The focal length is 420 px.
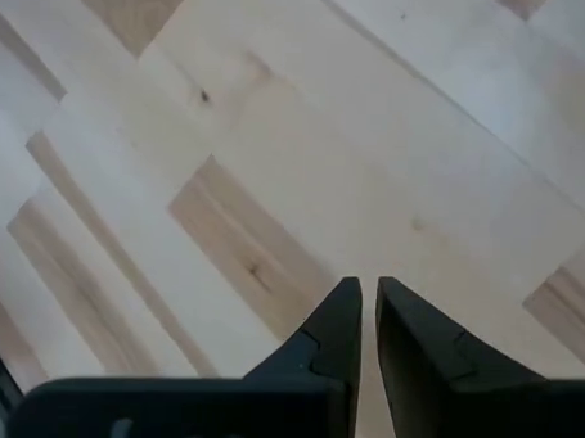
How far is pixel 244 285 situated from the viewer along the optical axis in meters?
0.208

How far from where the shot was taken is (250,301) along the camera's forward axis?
0.206m

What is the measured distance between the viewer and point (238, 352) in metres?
0.207

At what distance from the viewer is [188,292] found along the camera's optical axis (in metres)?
0.220

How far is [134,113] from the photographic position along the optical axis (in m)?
0.240

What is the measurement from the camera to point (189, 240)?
22.2 centimetres

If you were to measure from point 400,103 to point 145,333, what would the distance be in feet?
0.573

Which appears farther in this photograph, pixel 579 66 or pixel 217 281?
pixel 217 281

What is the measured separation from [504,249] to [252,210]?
116 millimetres

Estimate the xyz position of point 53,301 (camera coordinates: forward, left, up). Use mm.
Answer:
(255, 139, -48)

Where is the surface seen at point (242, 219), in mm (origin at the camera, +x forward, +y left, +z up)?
(211, 24, 0)

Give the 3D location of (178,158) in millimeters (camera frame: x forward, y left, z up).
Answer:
(227, 60, 32)

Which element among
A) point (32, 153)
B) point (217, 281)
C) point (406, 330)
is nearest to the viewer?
point (406, 330)

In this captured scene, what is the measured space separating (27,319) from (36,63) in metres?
0.156

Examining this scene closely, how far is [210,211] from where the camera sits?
218mm

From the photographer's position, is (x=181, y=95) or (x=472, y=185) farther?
(x=181, y=95)

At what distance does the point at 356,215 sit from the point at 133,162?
0.427ft

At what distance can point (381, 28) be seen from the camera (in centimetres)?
18.9

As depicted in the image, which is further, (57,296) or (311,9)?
(57,296)

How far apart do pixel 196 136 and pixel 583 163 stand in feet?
0.589

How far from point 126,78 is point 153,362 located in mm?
156

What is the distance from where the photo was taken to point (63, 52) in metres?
0.263

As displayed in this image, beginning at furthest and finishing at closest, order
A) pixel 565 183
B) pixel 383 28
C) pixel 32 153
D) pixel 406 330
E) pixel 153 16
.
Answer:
pixel 32 153, pixel 153 16, pixel 383 28, pixel 565 183, pixel 406 330
